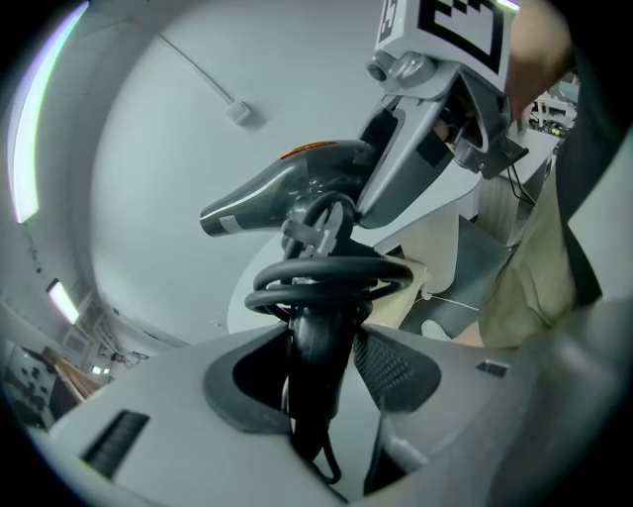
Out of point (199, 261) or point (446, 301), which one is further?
point (199, 261)

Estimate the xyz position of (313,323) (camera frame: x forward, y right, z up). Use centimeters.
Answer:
(9.0, -0.3, -4.6)

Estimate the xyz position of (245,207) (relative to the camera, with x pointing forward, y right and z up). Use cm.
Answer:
(14.7, -7.7, 4.8)

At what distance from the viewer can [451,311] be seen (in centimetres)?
63.2

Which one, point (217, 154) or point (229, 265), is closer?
point (217, 154)

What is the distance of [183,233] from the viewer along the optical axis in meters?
0.77

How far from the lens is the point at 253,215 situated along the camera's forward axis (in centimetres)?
14.7

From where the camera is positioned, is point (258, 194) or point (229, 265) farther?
point (229, 265)

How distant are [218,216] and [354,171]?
16.0 cm

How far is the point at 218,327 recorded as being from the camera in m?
1.49

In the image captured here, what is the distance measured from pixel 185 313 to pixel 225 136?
176.8 cm

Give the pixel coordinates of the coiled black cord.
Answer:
[326,278]

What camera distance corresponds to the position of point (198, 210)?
0.72 metres

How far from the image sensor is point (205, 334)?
1.58 metres

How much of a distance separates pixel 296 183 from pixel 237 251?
0.94 metres

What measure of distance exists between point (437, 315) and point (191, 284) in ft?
5.85

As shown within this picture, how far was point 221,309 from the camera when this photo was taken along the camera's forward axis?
4.183 ft

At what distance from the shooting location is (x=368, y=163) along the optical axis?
120 mm
